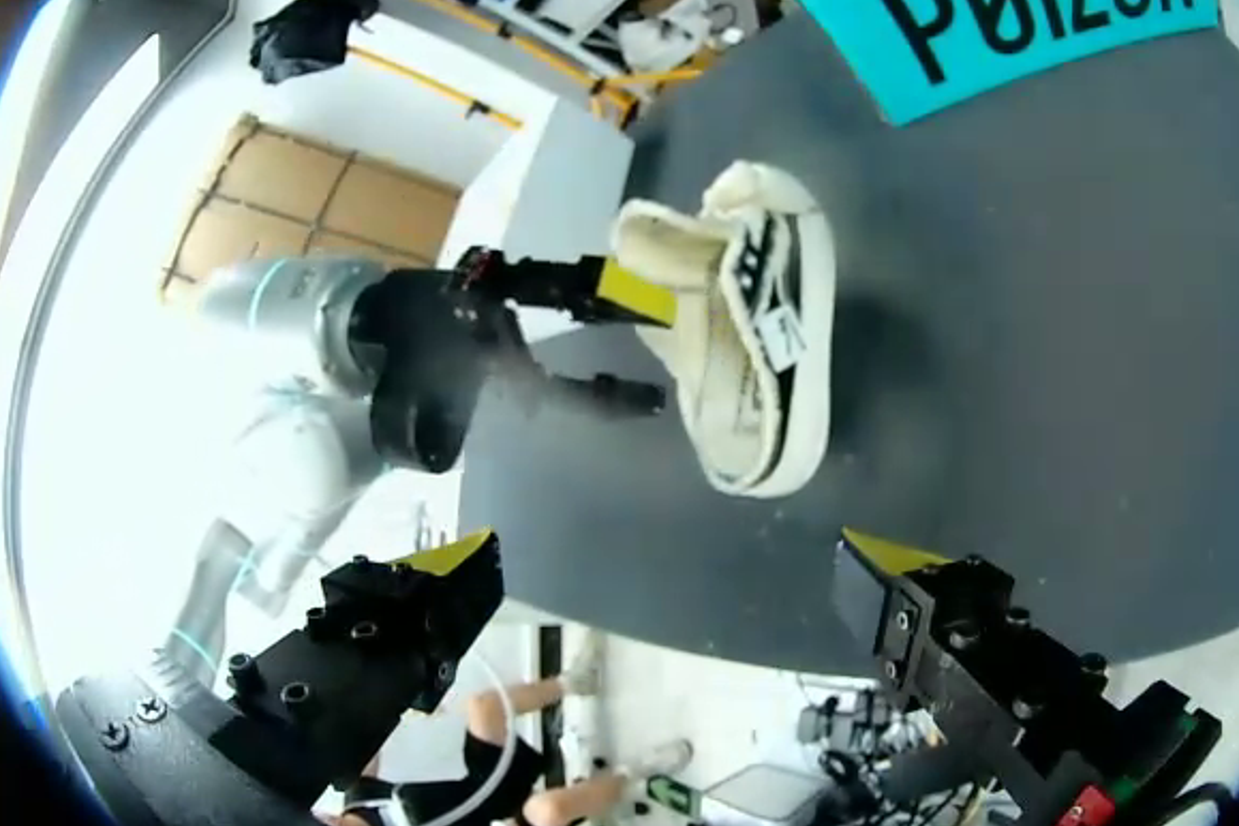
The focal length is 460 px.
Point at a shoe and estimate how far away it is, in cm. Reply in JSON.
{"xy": [756, 356], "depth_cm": 24.9}
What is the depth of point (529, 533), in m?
0.535
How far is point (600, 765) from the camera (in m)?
1.267
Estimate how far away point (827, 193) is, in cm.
32.9
